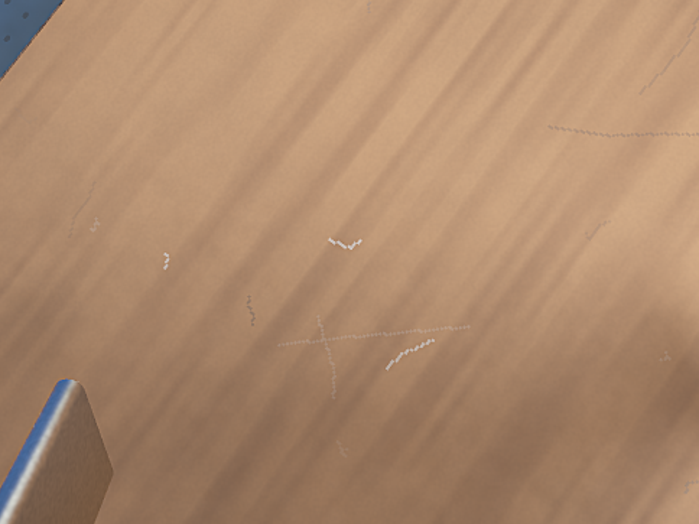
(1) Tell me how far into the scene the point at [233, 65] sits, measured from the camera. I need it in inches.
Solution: I'd say 5.5 inches.
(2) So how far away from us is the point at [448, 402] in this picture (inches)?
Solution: 5.0 inches, roughly.
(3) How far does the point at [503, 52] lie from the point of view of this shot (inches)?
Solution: Maybe 5.2 inches.
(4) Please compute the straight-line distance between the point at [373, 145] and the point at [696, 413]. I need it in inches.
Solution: About 3.0 inches.
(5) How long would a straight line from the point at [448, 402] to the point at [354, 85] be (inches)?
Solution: Looks like 2.5 inches.
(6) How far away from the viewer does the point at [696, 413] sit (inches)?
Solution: It's about 4.8 inches away.
